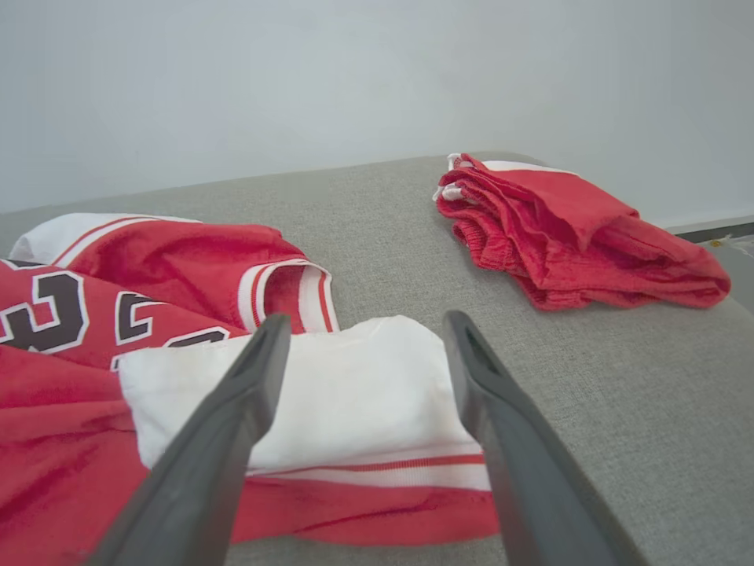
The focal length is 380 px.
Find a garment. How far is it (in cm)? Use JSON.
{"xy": [547, 230], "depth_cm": 23.6}
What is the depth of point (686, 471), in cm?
17.9
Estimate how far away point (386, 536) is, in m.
0.151
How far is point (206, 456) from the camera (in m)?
0.068
